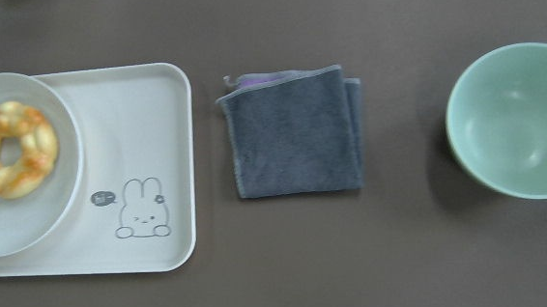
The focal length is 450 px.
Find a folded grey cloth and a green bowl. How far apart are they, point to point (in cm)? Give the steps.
Folded grey cloth: at (293, 131), depth ≈ 44.4 cm
Green bowl: at (512, 118), depth ≈ 41.2 cm
Gap across the image ≈ 20.1 cm
Depth gap = 44.4 - 41.2 = 3.2 cm
Total distance = √(gap across the image² + depth gap²) = √(20.1² + 3.2²) = 20.4 cm
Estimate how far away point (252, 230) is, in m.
0.448
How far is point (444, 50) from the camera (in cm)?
43.9
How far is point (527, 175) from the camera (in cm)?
40.1
